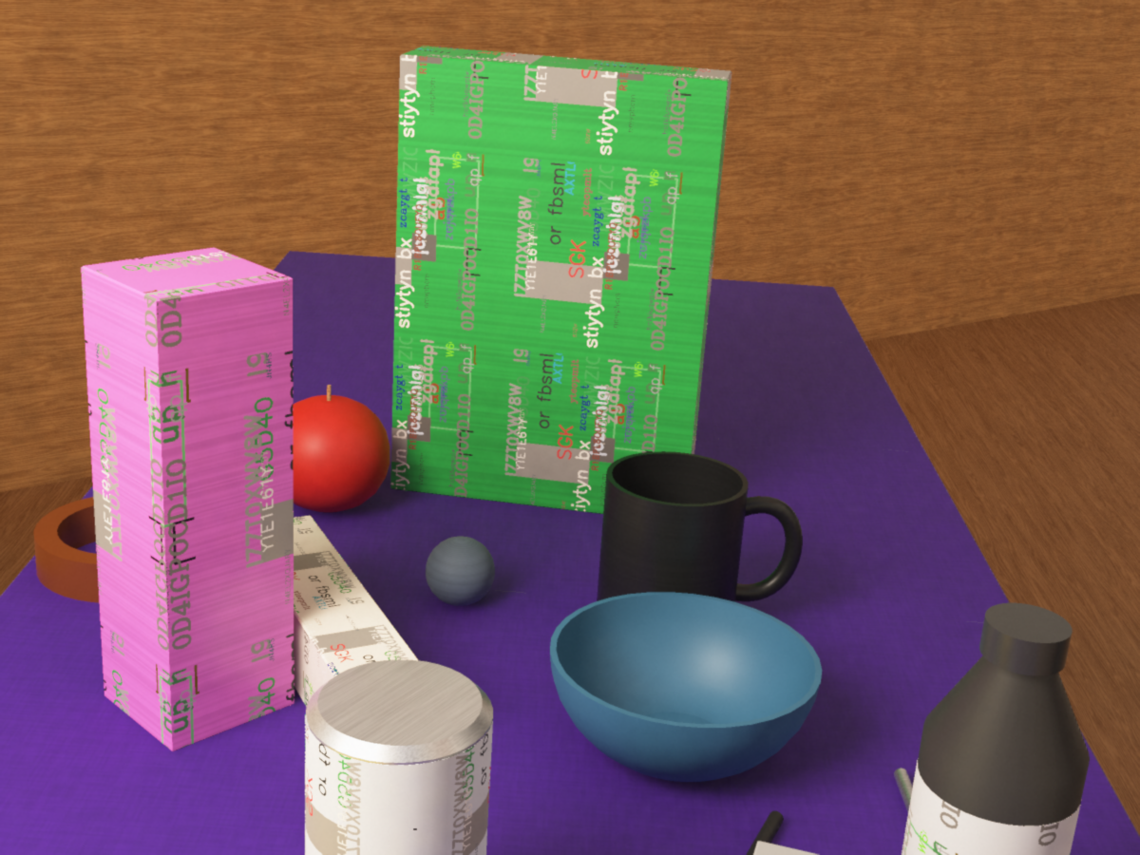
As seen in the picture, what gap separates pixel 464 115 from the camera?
913 millimetres

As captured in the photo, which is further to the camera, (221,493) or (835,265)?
(835,265)

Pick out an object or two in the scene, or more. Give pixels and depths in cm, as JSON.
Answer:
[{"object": "box", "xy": [549, 269], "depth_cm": 93.8}, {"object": "mug", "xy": [684, 532], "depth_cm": 78.3}]

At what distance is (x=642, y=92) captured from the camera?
892mm

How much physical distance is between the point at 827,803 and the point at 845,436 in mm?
506

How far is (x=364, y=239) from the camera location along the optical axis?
3.32 m

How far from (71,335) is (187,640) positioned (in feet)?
8.12

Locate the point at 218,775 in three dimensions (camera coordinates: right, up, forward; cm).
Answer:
(-16.2, -16.1, 68.4)

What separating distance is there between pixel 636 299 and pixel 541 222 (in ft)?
0.25

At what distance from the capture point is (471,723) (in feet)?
1.68

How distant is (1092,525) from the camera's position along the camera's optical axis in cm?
320.8

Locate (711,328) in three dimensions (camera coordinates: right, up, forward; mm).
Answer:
(135, 95, 1419)

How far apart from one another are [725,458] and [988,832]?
0.59m

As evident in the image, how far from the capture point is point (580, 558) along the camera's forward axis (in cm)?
92.5

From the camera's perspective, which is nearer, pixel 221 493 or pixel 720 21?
pixel 221 493

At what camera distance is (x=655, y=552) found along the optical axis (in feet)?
2.59

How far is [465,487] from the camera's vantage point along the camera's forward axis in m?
1.00

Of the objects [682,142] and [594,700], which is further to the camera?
[682,142]
